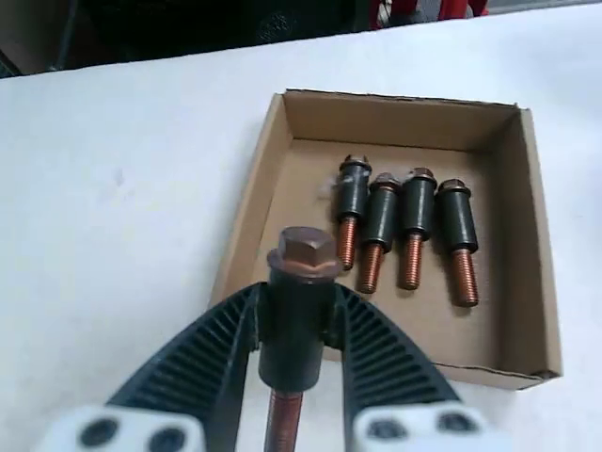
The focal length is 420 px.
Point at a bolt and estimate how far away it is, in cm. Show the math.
Location: (454, 193)
Edges: (446, 245), (476, 241)
Span in pixels = sqrt((476 - 446)^2 + (245 - 241)^2) = 30 px
True span: about 1.7 cm
Distance = focal length * true span / span in pixels = 420 * 1.7 / 30 = 23.8 cm
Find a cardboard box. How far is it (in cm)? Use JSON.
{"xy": [500, 344], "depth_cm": 21.7}
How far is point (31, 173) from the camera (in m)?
0.334
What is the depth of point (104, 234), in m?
0.292
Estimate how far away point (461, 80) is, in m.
0.342
